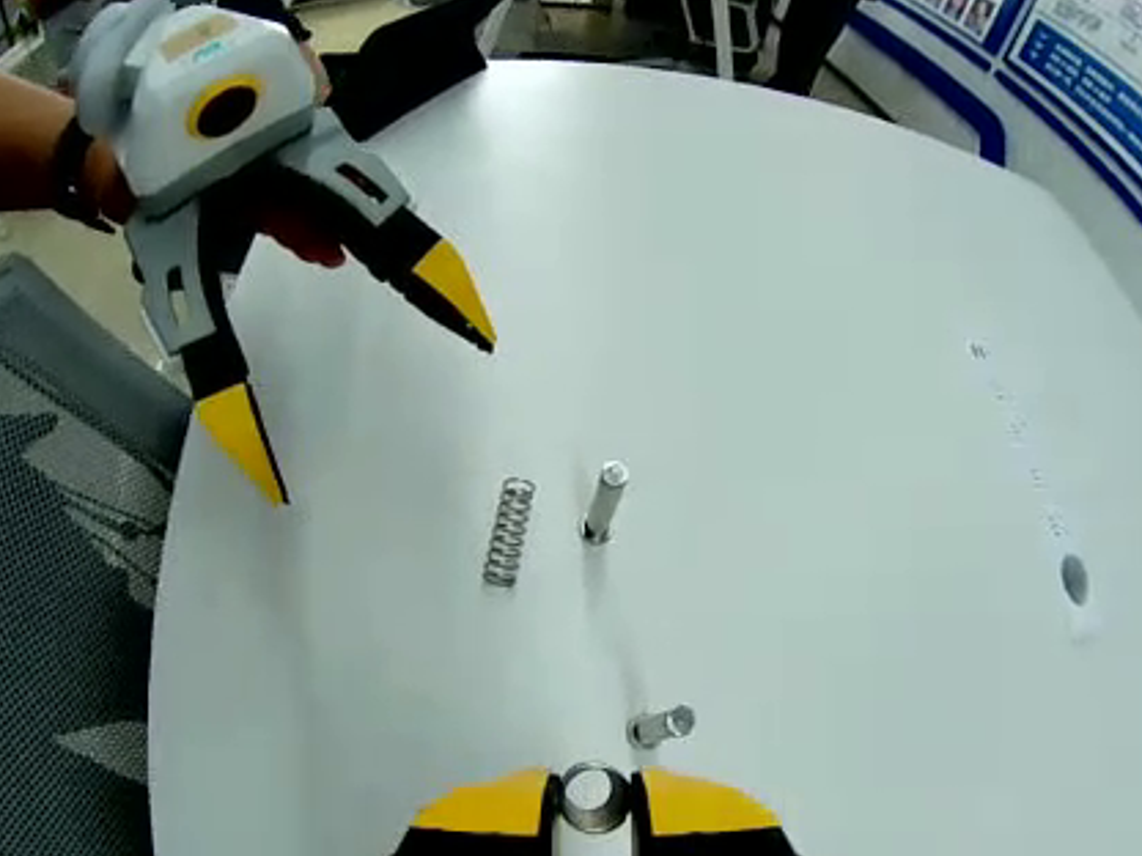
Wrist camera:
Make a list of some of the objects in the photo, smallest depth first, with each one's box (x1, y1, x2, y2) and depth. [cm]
- metal bolt: [626, 705, 695, 749], 22.1 cm
- metal bolt: [582, 461, 629, 546], 23.7 cm
- metal spring: [483, 477, 535, 590], 28.8 cm

